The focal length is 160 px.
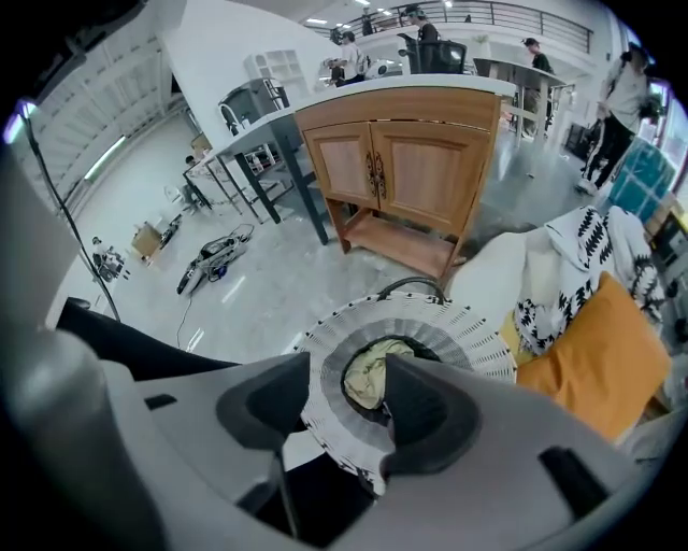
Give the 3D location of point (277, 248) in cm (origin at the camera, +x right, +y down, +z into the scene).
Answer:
(-52.3, -19.9, 116.0)

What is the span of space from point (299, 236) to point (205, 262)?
30.94 inches

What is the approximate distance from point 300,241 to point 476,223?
1090mm

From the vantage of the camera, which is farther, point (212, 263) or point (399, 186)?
point (212, 263)

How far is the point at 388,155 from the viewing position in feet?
1.197

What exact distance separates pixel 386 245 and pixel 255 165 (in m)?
1.983

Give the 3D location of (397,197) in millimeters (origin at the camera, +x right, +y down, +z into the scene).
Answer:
(150, -232, 453)

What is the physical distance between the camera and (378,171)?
1.386ft

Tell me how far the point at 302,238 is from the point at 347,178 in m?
0.729

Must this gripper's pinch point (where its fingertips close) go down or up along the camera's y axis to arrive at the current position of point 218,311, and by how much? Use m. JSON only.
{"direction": "down", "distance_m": 0.202}

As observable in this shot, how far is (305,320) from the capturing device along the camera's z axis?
2.632ft

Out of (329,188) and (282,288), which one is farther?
(282,288)

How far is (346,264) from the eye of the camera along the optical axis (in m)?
0.947

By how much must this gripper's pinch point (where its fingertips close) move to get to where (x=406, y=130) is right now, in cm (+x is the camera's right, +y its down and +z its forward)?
(14.2, -37.9, 17.9)

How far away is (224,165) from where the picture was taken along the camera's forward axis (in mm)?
987

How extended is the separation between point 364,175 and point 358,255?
538 millimetres

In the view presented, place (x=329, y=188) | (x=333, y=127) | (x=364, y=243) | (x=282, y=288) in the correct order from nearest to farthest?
(x=333, y=127) < (x=329, y=188) < (x=364, y=243) < (x=282, y=288)

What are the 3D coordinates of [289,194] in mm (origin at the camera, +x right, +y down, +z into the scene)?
(-486, -676, 1246)

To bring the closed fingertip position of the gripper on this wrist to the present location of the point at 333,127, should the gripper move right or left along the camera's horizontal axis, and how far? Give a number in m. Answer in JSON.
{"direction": "left", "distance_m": 0.033}

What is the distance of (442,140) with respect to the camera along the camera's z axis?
10.01 inches

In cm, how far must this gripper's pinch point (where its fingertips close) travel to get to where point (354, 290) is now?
74.3

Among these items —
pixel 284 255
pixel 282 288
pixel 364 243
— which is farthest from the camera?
pixel 284 255

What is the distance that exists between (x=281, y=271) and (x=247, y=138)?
80.5 centimetres

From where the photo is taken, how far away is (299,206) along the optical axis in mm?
1116

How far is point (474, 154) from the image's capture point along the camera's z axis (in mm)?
231

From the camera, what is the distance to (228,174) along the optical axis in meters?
1.091
